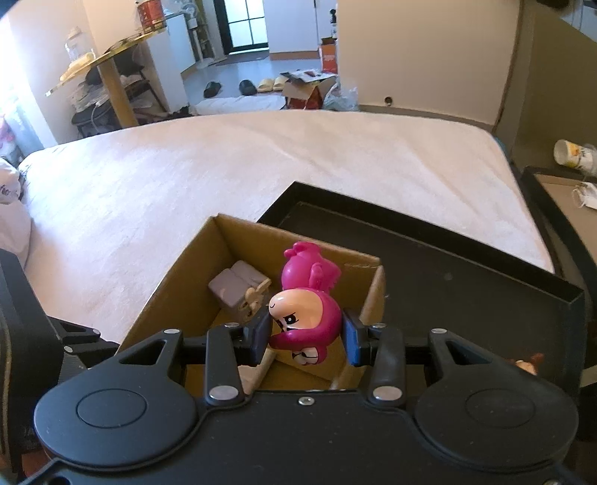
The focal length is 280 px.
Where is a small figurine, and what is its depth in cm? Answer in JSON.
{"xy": [308, 315], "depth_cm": 11.8}
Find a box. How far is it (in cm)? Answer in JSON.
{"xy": [183, 302], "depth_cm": 21.5}
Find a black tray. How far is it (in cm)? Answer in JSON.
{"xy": [444, 278], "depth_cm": 27.7}
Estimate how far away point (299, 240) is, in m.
0.208
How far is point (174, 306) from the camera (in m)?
0.206
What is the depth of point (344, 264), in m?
0.204
